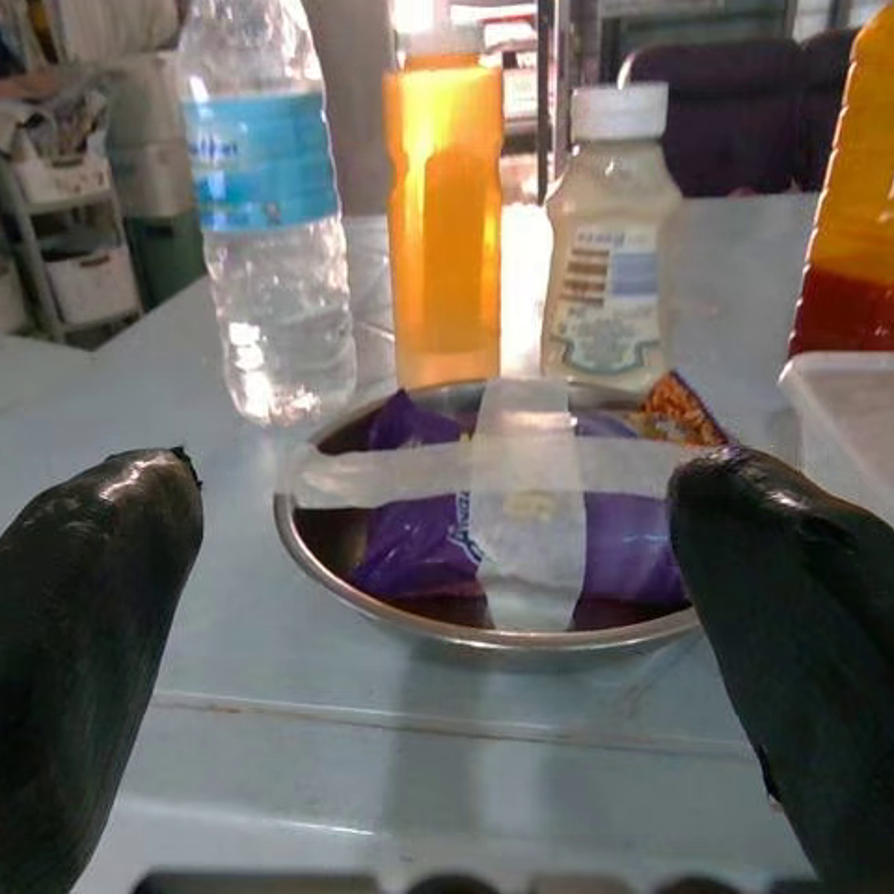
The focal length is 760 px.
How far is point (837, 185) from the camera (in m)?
0.33
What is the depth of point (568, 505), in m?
0.23
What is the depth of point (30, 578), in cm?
6.5
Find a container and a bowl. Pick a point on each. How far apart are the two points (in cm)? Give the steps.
Container: at (442, 103), depth ≈ 31.3 cm
Bowl: at (321, 539), depth ≈ 24.1 cm
Offset across the image ≈ 17.7 cm
Depth offset = 31.3 - 24.1 = 7.2 cm
Distance = √(offset across the image² + depth offset²) = √(17.7² + 7.2²) = 19.1 cm
